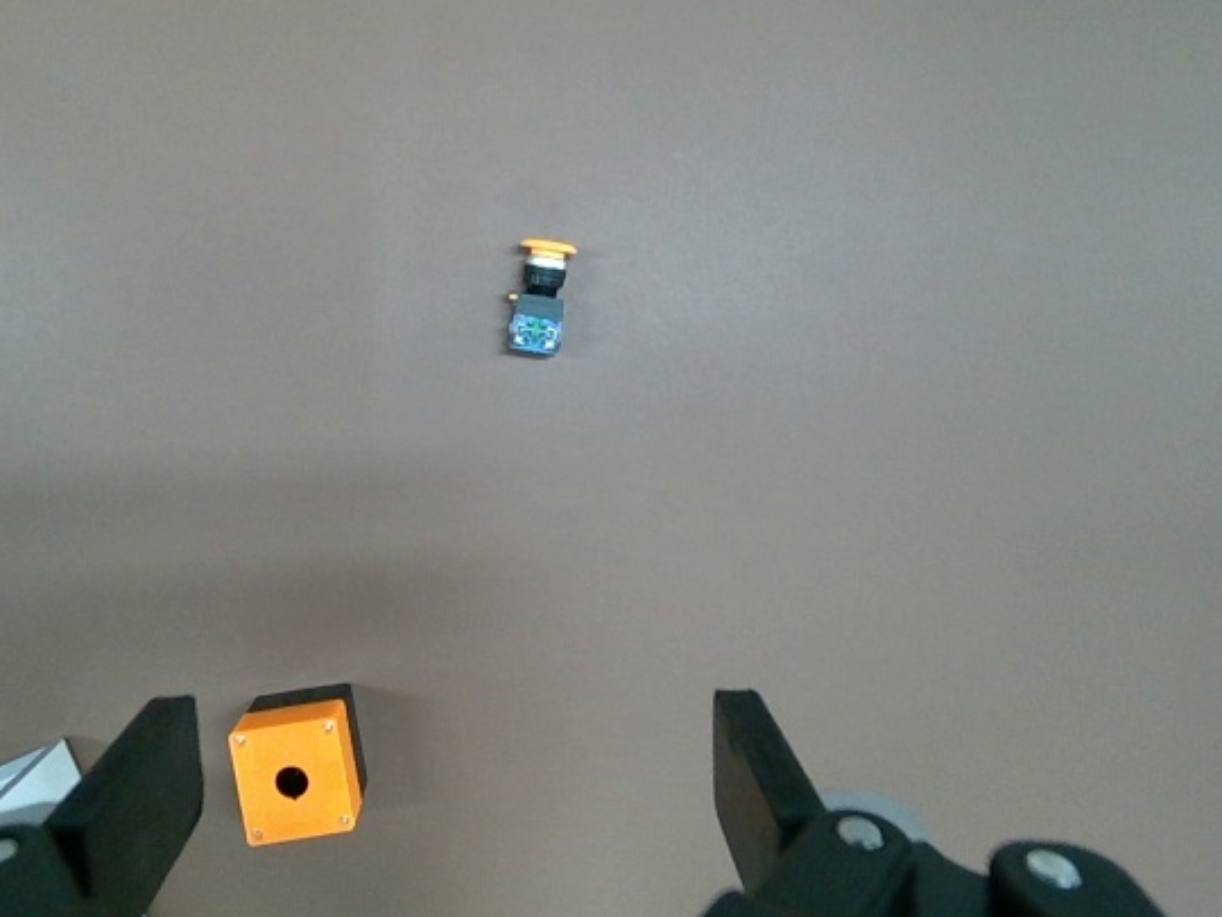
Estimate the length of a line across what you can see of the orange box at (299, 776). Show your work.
True size: about 9.5 cm
Edges: (286, 694), (310, 837)
Size in the image = sqrt((310 - 286)^2 + (837 - 694)^2) = 145 px
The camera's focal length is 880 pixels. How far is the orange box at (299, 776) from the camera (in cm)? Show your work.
Distance = focal length * true size / size in the image = 880 * 9.5 / 145 = 57.7 cm
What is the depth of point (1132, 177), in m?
0.619
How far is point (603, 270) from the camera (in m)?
0.619
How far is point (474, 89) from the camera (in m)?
0.610
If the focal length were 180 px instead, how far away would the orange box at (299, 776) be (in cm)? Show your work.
Distance = focal length * true size / size in the image = 180 * 9.5 / 145 = 11.8 cm
